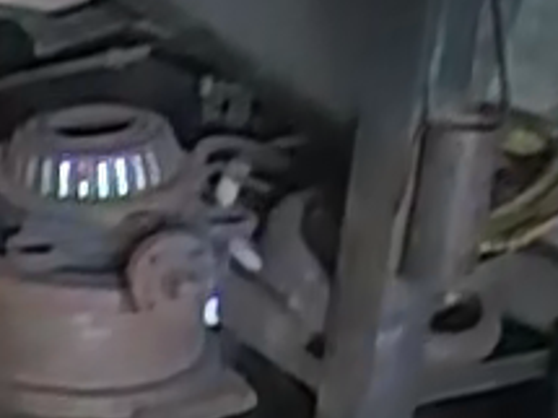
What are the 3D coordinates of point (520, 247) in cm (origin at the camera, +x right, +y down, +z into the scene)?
(18.5, 3.1, 127.5)

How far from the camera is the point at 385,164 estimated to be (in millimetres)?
1110

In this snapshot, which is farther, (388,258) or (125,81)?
(125,81)

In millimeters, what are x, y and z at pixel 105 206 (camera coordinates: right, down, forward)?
(-121, -2, 1123)

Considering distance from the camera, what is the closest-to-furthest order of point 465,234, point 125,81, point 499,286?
point 465,234, point 499,286, point 125,81

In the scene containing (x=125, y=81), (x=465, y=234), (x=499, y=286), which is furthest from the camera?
(x=125, y=81)

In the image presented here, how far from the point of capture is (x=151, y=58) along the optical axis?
5.716ft

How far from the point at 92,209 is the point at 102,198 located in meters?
0.011

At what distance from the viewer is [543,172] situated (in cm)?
137.8

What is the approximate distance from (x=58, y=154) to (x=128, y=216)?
70mm

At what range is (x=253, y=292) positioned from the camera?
120.2 cm

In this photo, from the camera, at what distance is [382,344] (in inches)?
45.23

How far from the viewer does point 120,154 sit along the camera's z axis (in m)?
1.140

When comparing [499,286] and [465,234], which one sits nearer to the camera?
[465,234]

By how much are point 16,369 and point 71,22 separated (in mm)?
739

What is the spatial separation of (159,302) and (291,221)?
208mm

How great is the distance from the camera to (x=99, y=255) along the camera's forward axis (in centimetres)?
110.8

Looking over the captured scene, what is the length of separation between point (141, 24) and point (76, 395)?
2.435 ft

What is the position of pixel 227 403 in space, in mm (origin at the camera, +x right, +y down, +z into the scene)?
(-38, 144, 1192)

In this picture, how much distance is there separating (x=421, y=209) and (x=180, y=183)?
0.577 ft

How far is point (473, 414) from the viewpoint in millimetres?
1472

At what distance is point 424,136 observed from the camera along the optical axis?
1.084m
